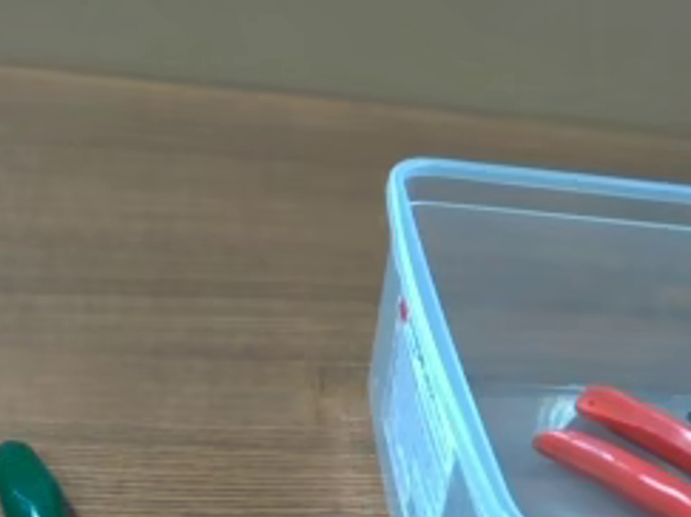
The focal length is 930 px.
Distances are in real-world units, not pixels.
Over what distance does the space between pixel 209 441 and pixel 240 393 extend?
0.031 meters

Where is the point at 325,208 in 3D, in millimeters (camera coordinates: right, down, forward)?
(-11, -26, 495)

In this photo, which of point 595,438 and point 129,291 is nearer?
point 595,438

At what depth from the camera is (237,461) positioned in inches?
13.00

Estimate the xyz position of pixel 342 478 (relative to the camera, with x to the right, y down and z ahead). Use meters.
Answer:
(-0.001, 0.080, 0.333)

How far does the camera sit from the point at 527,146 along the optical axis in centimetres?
61.2

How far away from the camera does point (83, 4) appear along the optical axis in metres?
0.567

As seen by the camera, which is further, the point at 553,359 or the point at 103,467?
the point at 553,359

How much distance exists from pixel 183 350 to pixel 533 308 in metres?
0.142

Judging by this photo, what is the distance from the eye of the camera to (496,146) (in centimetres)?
60.2

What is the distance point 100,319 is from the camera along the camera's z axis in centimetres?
38.3

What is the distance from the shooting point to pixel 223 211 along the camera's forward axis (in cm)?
47.3

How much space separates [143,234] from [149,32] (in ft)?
0.636

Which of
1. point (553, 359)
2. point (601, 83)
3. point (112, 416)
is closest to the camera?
point (112, 416)

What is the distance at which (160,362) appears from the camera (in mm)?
367

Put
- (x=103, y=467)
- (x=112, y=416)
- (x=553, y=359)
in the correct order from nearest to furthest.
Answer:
(x=103, y=467), (x=112, y=416), (x=553, y=359)

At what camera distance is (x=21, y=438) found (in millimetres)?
320

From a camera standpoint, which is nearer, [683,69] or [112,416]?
[112,416]

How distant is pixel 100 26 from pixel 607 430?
0.391 metres

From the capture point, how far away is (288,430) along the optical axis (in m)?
0.348

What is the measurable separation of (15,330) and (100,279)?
0.163 ft

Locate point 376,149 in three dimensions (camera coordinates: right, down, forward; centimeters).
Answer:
(1.8, -6.6, 56.7)

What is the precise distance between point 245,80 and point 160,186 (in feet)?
0.505
